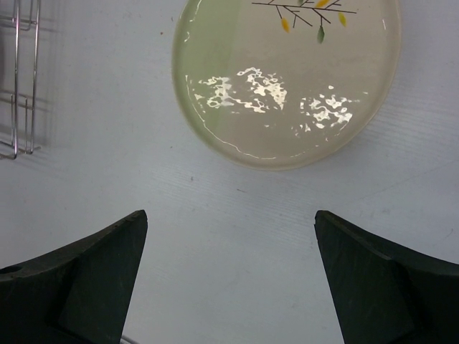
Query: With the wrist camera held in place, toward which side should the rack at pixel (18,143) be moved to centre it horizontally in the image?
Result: right
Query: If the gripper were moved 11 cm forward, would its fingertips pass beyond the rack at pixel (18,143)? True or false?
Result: false
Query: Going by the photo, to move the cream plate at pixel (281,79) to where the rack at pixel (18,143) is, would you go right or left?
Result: left
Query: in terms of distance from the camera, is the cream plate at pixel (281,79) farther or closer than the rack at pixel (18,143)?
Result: closer
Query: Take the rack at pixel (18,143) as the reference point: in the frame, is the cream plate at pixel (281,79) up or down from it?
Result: up
